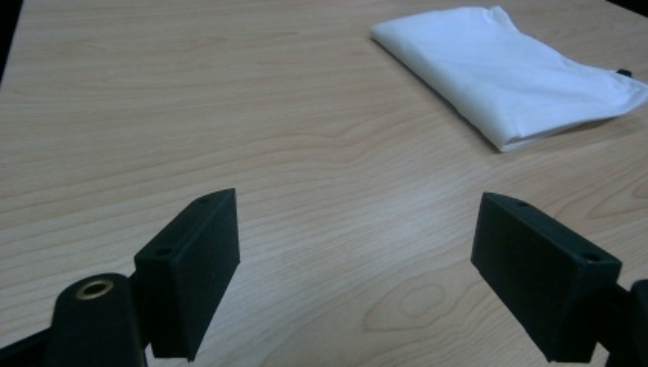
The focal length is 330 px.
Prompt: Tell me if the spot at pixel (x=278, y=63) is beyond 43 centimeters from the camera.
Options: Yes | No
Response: No

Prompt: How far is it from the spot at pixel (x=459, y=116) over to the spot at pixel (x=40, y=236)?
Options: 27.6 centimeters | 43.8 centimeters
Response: 27.6 centimeters

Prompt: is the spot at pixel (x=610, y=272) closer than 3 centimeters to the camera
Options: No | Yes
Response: No

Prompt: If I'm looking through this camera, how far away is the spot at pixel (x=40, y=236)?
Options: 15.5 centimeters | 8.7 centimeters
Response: 15.5 centimeters

